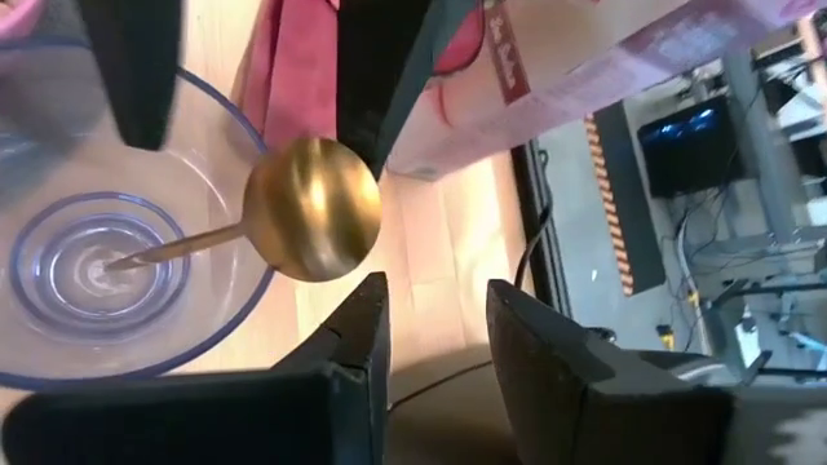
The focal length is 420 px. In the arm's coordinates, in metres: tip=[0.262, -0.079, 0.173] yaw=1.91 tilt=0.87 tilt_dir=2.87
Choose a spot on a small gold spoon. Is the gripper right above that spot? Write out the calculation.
Small gold spoon: pixel (310, 206)
Going straight down, the gripper lands at: (260, 338)
Offset right in the picture ≈ -0.034 m (as if seen from straight overhead; perspective puts the point's pixel right of the landing spot)
Offset up in the picture ≈ 0.025 m
Picture right, in the arm's axes = (cos(yaw), sin(yaw)) = (cos(1.91), sin(1.91)) = (-0.333, 0.943)
Picture up, in the arm's axes = (-sin(yaw), cos(yaw)) = (-0.943, -0.333)
Move = offset right * picture right + offset up * picture up = -0.034 * (-0.333, 0.943) + 0.025 * (-0.943, -0.333) = (-0.012, -0.040) m
Goal = tip + move = (0.262, -0.079) + (-0.012, -0.040) = (0.250, -0.119) m
Distance to move = sqrt((-0.012)^2 + (-0.040)^2) = 0.042 m
Lined up (within 0.02 m)? 0.042 >= 0.02, so no
